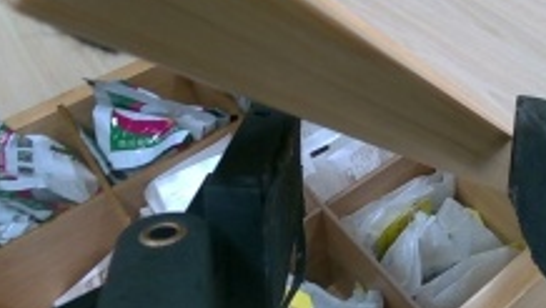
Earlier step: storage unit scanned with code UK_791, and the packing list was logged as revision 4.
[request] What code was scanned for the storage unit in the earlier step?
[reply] The storage unit's scanned code was UK_791.
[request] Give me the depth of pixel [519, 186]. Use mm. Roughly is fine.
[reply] Approximately 88 millimeters.
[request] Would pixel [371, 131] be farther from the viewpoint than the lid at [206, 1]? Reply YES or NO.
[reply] YES.
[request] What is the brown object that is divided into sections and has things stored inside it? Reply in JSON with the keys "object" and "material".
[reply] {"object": "compartment box", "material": "wood"}
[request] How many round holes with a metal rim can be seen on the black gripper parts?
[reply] Just one
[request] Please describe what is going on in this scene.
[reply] A wooden box with several compartments holds packets and clear plastic bags, and a flat wooden piece is tilted above it. Black gripper parts show in the foreground, and a pale wood-look surface lies behind the box.
